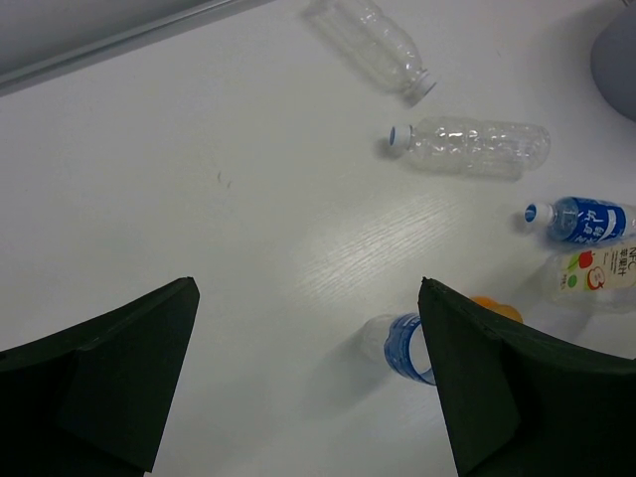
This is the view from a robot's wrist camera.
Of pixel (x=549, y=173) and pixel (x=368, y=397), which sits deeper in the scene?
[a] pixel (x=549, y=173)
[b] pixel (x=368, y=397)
[a]
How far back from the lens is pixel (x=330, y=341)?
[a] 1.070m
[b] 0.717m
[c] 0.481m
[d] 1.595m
[c]
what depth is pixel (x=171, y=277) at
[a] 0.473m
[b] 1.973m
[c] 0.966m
[a]
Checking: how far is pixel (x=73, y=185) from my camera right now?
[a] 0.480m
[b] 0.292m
[a]
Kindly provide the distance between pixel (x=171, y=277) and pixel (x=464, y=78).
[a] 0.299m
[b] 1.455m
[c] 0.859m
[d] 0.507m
[d]
